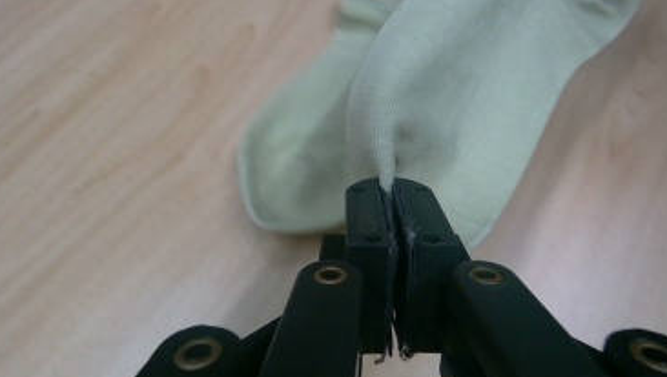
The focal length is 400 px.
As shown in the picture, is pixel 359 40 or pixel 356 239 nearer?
pixel 356 239

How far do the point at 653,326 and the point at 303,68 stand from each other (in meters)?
0.219

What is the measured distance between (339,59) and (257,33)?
2.28 inches

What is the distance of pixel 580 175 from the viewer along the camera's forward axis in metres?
0.199

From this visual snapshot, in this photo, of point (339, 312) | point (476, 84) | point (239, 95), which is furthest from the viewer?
point (239, 95)

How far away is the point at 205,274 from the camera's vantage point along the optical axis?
18.6 cm

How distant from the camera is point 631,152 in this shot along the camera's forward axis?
20.3 centimetres

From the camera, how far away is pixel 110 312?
180mm

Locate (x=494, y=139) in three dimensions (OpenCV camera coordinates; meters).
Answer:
(0.059, -0.018, 0.143)

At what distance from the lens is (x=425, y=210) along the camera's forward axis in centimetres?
9.3

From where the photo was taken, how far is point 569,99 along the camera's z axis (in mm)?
220

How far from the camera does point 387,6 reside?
0.254 meters

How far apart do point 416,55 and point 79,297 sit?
0.592 ft

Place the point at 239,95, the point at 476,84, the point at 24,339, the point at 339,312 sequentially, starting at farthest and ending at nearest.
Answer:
1. the point at 239,95
2. the point at 24,339
3. the point at 476,84
4. the point at 339,312

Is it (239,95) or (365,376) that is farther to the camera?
(239,95)

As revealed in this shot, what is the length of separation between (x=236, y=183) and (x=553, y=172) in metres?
0.164

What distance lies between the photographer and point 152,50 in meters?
0.250

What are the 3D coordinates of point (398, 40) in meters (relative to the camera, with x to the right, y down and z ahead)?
(0.020, -0.045, 0.122)

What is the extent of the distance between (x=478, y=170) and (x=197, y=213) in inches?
5.32

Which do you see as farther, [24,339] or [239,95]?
[239,95]

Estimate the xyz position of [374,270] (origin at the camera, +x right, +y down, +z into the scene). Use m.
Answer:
(0.008, 0.017, 0.080)

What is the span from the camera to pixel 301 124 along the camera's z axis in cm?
21.7

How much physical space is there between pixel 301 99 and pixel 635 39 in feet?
0.684
